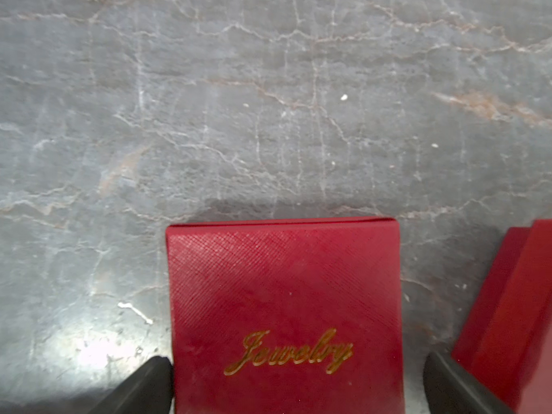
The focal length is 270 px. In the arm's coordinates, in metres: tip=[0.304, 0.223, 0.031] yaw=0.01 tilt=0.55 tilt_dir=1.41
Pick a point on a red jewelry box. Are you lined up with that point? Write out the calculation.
Red jewelry box: pixel (286, 290)
Where the gripper would land: (300, 367)
Gap right in the picture ≈ -0.006 m
Gap up in the picture ≈ 0.026 m
Picture right, in the arm's axes = (cos(yaw), sin(yaw)) = (cos(0.01), sin(0.01)) = (1.000, 0.010)
Picture up, in the arm's axes = (-sin(yaw), cos(yaw)) = (-0.010, 1.000)
Move = gap right · picture right + gap up · picture up = -0.006 · (1.000, 0.010) + 0.026 · (-0.010, 1.000) = (-0.006, 0.026) m
Target = tip + move = (0.304, 0.223) + (-0.006, 0.026) = (0.298, 0.249) m
Length of the move = √((-0.006)² + 0.026²) = 0.027 m
Lined up (within 0.02 m)? 0.027 ≥ 0.02, so no
